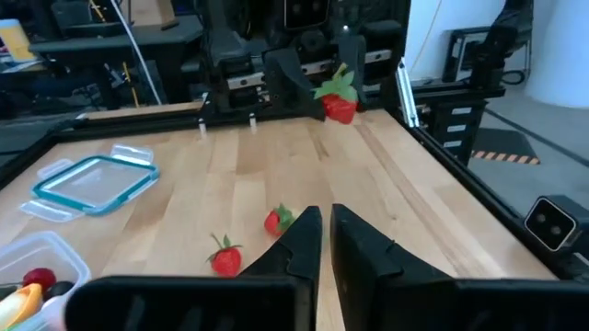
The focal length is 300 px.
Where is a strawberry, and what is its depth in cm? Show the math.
Location: (225, 258)
Edges: (213, 254), (241, 258)
Size in pixels = √((241 - 213)² + (258 - 254)²) = 28 px
True size ≈ 3.0 cm
Depth = focal length · true size / size in pixels = 300 · 3.0 / 28 = 32.1 cm
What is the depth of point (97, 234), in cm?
37.9
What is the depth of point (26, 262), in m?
0.305
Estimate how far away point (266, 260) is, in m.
0.066
